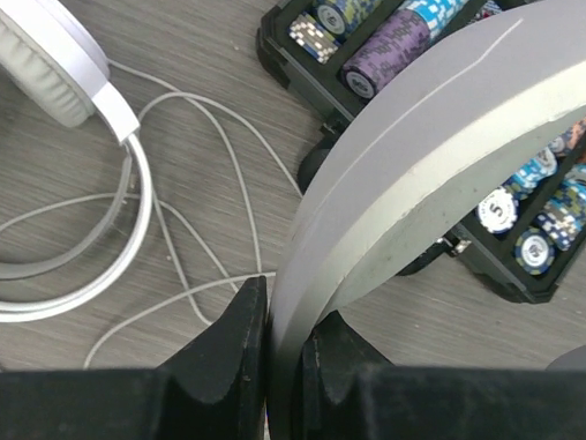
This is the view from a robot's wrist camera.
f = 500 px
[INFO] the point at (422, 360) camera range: 446 millimetres
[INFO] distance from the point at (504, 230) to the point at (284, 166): 195 millimetres
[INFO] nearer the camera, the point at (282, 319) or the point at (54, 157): the point at (282, 319)
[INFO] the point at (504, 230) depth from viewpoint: 424 millimetres
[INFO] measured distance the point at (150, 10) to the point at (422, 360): 382 millimetres
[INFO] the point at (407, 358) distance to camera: 442 millimetres
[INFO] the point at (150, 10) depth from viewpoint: 415 millimetres
